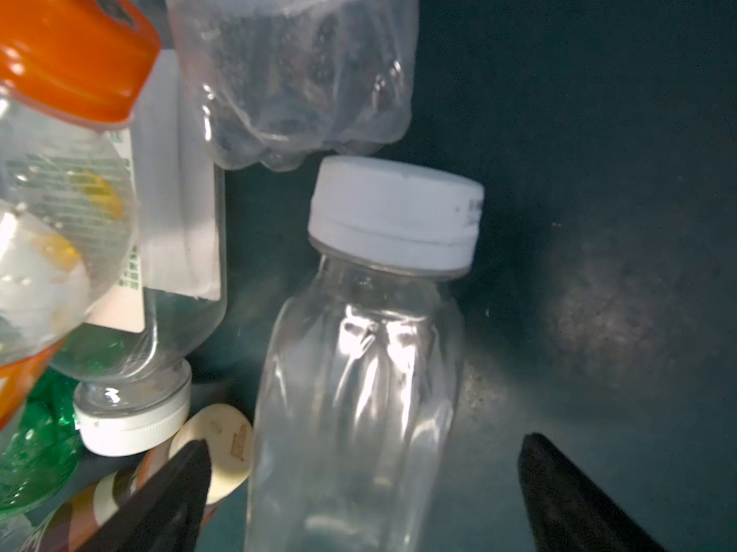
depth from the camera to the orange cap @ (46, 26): 2.2 in
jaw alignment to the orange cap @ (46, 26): 1.9 in left and 3.7 in up
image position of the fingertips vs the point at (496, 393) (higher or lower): lower
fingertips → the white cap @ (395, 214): 2.5 in
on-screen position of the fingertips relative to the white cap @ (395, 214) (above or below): below
